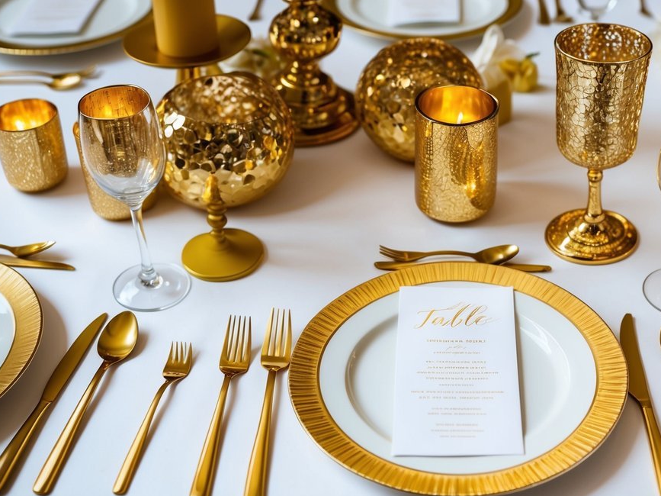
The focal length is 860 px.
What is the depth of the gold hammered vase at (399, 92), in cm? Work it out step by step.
Opposite edges: (454, 46), (368, 137)
Actual span across the line of sight ≈ 15.8 cm
Span in the image = √((454 - 368)² + (137 - 46)²) = 125 px
Depth = focal length · actual span / span in the image = 860 · 15.8 / 125 = 108.7 cm
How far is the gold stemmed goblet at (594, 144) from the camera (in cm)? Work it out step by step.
Opposite edges: (605, 23), (591, 264)
Actual span across the line of sight ≈ 26.1 cm
Span in the image = √((605 - 591)² + (264 - 23)²) = 241 px
Depth = focal length · actual span / span in the image = 860 · 26.1 / 241 = 93.1 cm
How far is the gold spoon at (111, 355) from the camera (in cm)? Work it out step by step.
Opposite edges: (132, 312), (40, 495)
Actual span across the line of sight ≈ 19.9 cm
Span in the image = √((132 - 40)² + (495 - 312)²) = 205 px
Depth = focal length · actual span / span in the image = 860 · 19.9 / 205 = 83.5 cm
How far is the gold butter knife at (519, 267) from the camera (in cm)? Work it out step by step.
Opposite edges: (374, 266), (552, 268)
Actual span across the line of sight ≈ 19.9 cm
Span in the image = √((552 - 374)² + (268 - 266)²) = 178 px
Depth = focal length · actual span / span in the image = 860 · 19.9 / 178 = 96.1 cm
